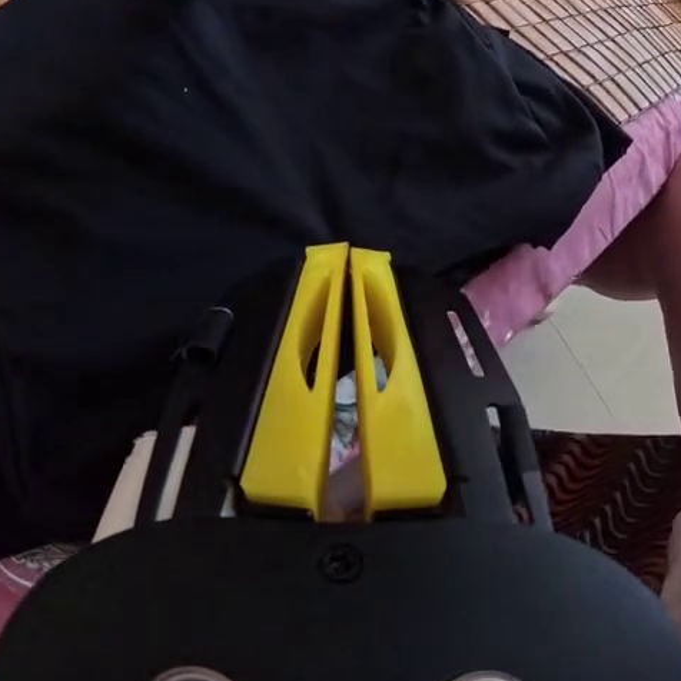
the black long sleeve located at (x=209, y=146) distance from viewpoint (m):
0.142
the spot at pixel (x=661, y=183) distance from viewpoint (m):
0.242
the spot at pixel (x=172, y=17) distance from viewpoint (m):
0.137
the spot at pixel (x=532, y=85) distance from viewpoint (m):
0.164
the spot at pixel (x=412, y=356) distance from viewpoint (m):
0.087
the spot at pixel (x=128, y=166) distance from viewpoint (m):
0.133
